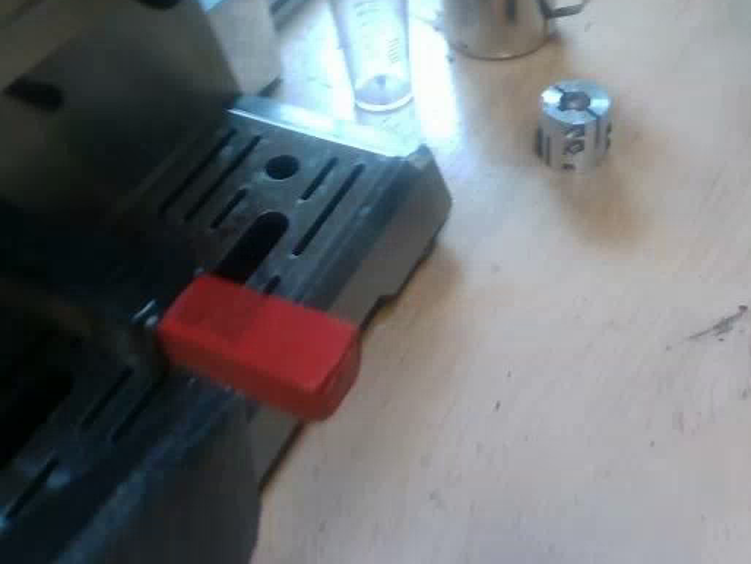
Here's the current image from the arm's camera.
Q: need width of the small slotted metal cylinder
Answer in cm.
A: 4.3 centimetres.
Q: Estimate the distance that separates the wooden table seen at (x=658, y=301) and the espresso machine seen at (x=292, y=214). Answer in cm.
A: 19.1 centimetres.
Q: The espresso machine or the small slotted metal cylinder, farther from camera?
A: The small slotted metal cylinder.
